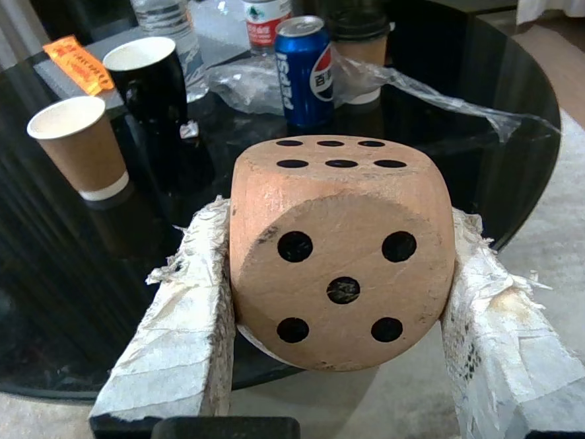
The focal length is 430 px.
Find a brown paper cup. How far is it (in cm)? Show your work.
Pixel: (68, 126)
Edge pixels: (60, 101), (93, 200)
Size in the image = √((93 - 60)² + (200 - 101)²) = 104 px
True size ≈ 11.5 cm
Distance from the camera = focal length × true size / size in the image = 430 × 11.5 / 104 = 47.5 cm
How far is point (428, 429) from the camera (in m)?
0.699
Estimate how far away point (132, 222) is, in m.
0.472
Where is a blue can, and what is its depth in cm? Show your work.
Pixel: (304, 47)
Edge pixels: (278, 74), (330, 69)
Size in the image = √((330 - 278)² + (74 - 69)²) = 52 px
True size ≈ 6.3 cm
Distance from the camera = focal length × true size / size in the image = 430 × 6.3 / 52 = 52.1 cm
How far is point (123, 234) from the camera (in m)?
0.460
